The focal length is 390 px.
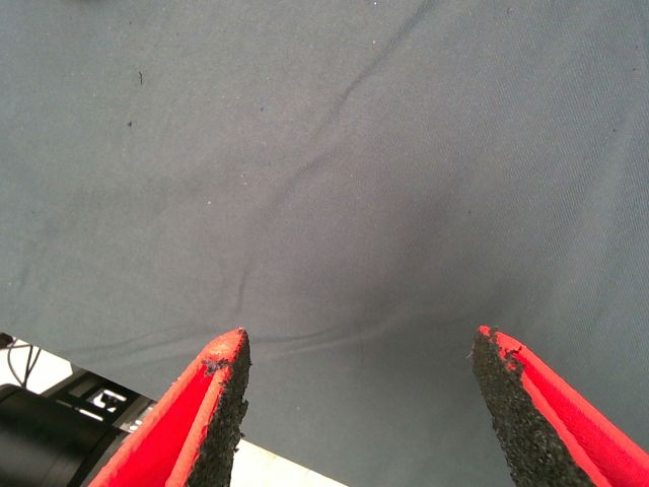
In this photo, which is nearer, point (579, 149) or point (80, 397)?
point (579, 149)

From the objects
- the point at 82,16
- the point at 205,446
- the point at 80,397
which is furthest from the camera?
the point at 80,397

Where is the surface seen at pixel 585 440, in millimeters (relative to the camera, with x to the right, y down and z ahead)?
(44, 33, 66)

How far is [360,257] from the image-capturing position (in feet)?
0.70

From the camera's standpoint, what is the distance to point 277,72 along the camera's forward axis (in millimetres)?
189

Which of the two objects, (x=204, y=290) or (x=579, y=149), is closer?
(x=579, y=149)

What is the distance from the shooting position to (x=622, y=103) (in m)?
0.18

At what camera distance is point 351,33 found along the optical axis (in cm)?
18.3

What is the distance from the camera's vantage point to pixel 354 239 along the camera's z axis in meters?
0.21

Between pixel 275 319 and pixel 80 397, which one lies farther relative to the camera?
pixel 80 397

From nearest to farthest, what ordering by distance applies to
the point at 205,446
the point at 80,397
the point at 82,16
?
the point at 205,446, the point at 82,16, the point at 80,397

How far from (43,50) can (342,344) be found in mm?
218

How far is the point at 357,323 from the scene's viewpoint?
22.3 cm

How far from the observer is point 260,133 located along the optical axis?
19.7cm

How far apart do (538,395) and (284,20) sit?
184 millimetres

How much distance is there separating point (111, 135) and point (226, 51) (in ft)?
0.24

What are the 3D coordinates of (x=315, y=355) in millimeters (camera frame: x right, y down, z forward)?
(-7, 62, 231)

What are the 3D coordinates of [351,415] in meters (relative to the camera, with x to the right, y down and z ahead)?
(0.015, 0.101, 0.240)

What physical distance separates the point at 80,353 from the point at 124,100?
0.15 metres

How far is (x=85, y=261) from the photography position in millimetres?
222

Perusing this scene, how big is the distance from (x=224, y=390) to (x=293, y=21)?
0.566ft

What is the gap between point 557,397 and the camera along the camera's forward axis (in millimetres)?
72
